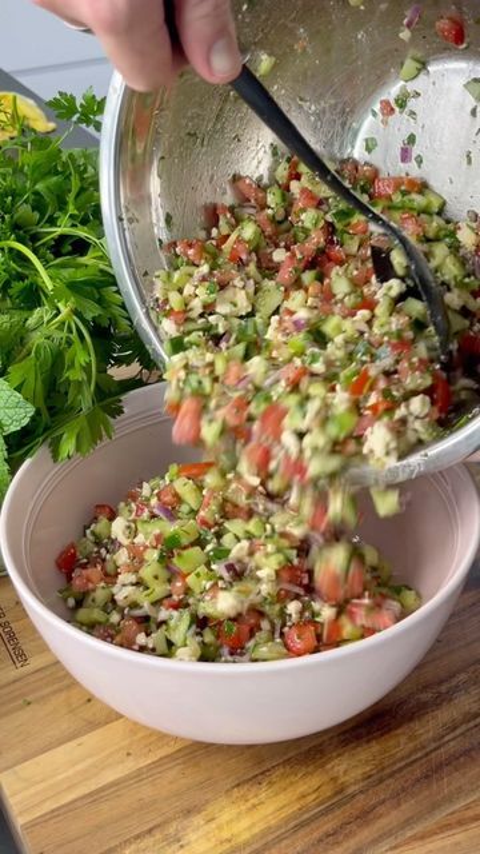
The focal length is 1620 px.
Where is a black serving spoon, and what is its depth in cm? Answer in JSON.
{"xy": [351, 196], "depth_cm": 89.7}
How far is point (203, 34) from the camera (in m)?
0.763
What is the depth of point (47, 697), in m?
0.932
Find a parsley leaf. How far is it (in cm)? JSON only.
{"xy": [79, 108], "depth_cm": 108.4}
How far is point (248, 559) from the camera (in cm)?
90.0
